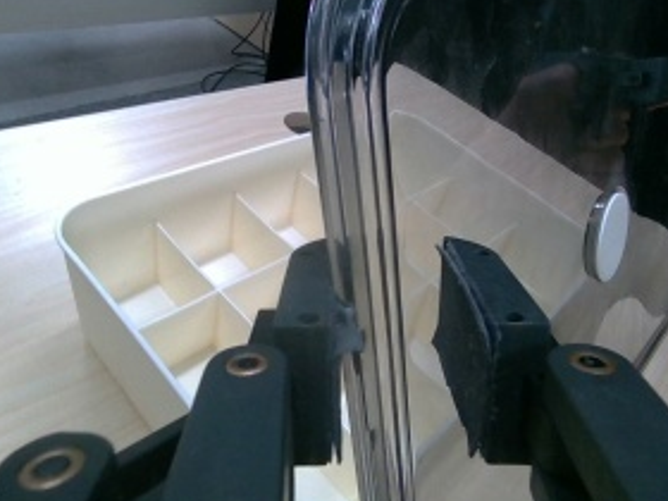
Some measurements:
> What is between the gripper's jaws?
The shiny edge of a clear panel or lid is between the jaws.
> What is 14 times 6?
14 times 6 is 84.
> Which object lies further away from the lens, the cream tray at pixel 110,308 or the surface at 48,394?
surface at 48,394
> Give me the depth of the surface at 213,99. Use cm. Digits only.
51.4
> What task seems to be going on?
The gripper seems to be moving a clear lid or panel at a compartment box.
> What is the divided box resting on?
A light wooden table.
